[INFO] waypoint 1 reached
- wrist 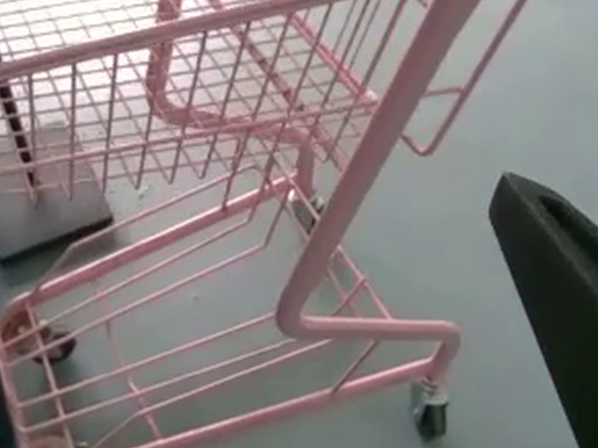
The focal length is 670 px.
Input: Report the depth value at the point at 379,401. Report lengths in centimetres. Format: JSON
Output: {"estimate_cm": 109.5}
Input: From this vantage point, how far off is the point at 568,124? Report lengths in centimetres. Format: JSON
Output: {"estimate_cm": 158.5}
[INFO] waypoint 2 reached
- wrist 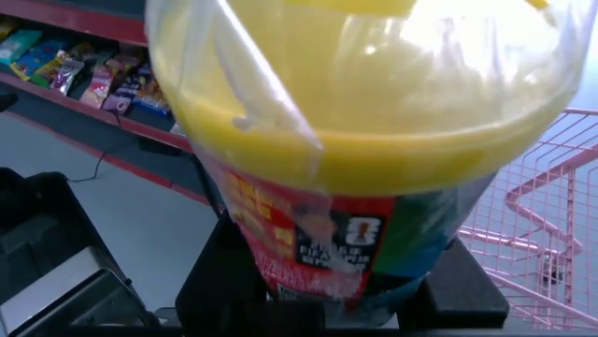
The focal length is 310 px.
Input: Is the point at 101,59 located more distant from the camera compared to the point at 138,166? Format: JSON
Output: {"estimate": false}
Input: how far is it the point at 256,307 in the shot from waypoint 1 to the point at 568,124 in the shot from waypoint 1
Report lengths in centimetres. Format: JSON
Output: {"estimate_cm": 85.2}
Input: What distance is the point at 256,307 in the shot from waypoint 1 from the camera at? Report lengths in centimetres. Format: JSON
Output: {"estimate_cm": 116.0}
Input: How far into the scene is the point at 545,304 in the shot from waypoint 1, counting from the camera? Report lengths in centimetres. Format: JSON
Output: {"estimate_cm": 10.3}
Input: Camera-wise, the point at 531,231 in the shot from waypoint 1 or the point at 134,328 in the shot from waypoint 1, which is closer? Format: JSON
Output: {"estimate": "point at 531,231 in the shot from waypoint 1"}
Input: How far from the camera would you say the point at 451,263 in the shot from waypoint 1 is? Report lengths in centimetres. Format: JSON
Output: {"estimate_cm": 129.0}
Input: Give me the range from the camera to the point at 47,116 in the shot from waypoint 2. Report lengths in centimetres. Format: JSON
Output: {"estimate_cm": 171.4}
